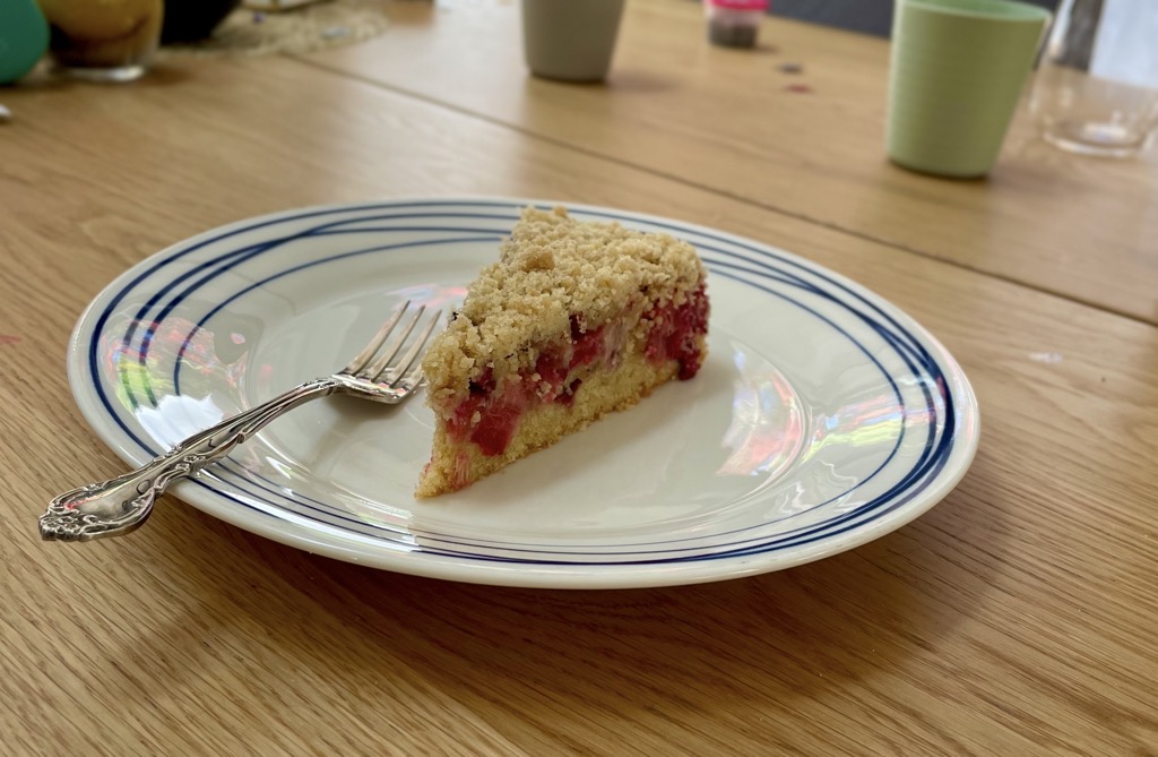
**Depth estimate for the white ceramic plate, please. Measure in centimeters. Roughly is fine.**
44

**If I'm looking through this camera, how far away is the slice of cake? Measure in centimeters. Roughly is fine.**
48

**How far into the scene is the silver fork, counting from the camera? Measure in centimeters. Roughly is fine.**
42

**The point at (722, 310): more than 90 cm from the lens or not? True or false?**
false

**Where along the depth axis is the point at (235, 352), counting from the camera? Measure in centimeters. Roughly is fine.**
48

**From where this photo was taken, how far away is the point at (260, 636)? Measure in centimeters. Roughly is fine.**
38

